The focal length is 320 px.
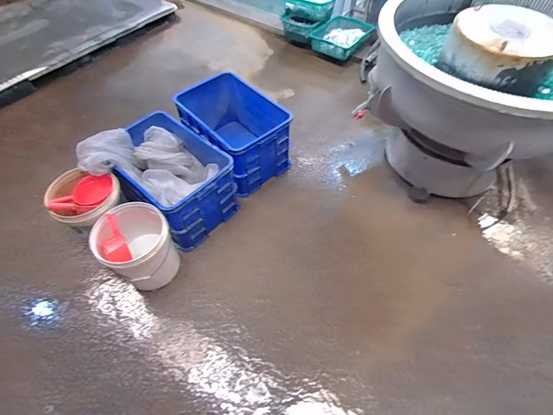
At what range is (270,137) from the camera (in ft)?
5.777

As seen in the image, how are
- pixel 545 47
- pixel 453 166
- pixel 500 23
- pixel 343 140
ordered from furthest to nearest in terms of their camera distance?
pixel 343 140 > pixel 453 166 > pixel 500 23 > pixel 545 47

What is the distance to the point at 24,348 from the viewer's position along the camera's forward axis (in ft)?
4.870

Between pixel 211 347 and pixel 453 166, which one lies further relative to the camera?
pixel 453 166

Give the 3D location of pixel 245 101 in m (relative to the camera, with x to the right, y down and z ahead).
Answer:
(-0.206, -0.708, 2.159)

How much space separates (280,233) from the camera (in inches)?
71.69

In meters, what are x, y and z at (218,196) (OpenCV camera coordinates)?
(-0.299, -0.058, 1.660)

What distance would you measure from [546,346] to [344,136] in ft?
5.248

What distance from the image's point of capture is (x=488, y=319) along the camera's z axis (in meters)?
1.541

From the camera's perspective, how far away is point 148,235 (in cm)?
158.0

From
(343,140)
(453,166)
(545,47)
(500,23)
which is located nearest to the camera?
(545,47)

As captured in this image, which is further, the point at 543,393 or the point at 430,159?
the point at 430,159

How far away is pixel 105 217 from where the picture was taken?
1.438 m

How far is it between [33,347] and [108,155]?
3.094 ft

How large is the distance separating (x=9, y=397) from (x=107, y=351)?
407mm

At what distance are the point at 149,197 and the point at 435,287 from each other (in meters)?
1.484

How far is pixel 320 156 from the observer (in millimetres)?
2175

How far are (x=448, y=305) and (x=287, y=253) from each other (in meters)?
0.834

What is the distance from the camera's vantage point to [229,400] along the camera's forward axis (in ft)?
4.395

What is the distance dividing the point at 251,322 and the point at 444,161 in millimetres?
1347

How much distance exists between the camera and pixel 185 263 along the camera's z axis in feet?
5.586

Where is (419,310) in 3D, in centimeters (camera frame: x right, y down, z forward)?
(70.2, 50.4, 158.7)

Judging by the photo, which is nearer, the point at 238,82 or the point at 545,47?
the point at 545,47
